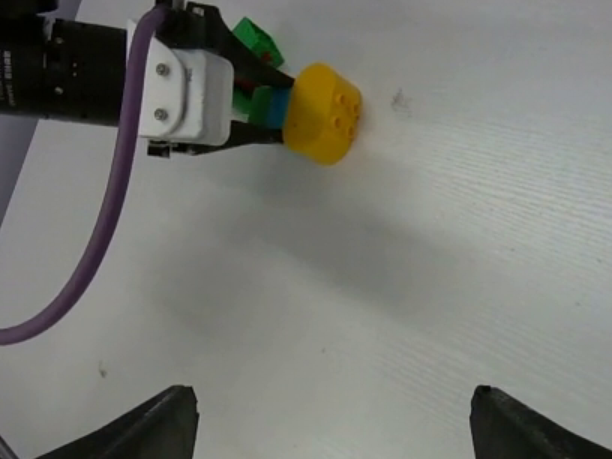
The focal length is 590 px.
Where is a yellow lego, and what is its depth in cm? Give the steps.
Position in the image: (324, 111)
Opposite edges: (309, 156), (336, 73)
Size in pixels = sqrt((336 - 309)^2 + (156 - 73)^2) = 87 px
Actual size: about 5.8 cm
Distance from the camera = focal length * actual size / size in pixels = 590 * 5.8 / 87 = 39.3 cm
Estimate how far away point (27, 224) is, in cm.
67.2
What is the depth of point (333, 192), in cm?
42.5
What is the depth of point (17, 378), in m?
0.635
